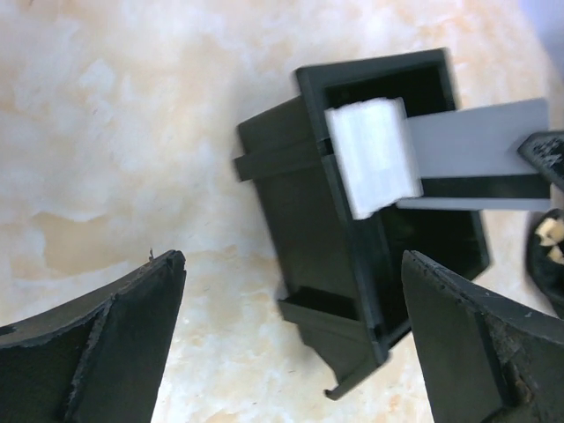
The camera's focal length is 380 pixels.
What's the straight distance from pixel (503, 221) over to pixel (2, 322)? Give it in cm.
45.4 centimetres

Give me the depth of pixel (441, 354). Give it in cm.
10.8 centimetres

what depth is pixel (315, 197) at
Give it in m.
0.179 metres

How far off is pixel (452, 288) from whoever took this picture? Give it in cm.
10.3 centimetres

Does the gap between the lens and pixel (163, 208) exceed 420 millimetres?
nope

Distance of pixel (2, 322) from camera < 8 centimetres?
nope

